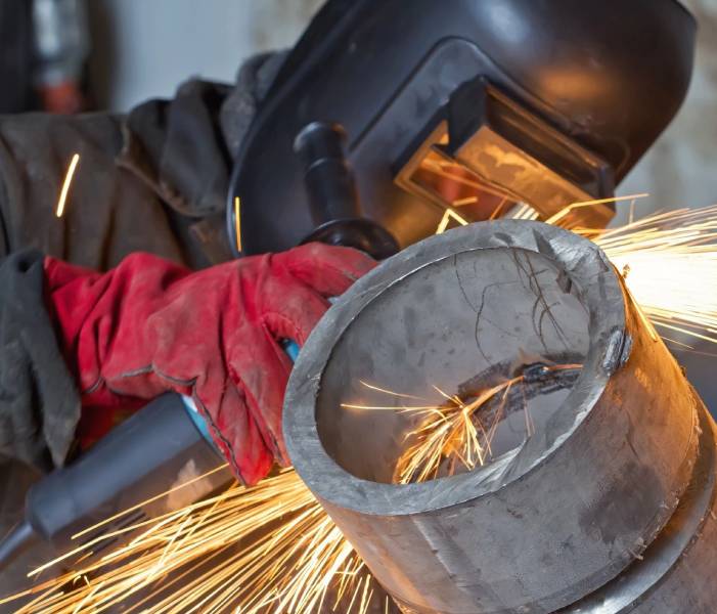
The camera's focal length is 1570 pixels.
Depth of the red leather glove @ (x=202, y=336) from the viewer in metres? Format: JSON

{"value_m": 1.026}

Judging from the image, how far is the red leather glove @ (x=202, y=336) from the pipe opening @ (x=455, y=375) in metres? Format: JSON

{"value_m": 0.204}

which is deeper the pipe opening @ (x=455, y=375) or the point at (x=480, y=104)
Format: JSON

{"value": "point at (x=480, y=104)"}

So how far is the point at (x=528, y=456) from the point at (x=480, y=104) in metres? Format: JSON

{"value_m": 0.464}

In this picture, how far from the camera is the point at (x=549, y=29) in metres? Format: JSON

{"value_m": 1.157}

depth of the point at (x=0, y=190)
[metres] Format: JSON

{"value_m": 1.390}

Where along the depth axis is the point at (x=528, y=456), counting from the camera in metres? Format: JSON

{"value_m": 0.758}

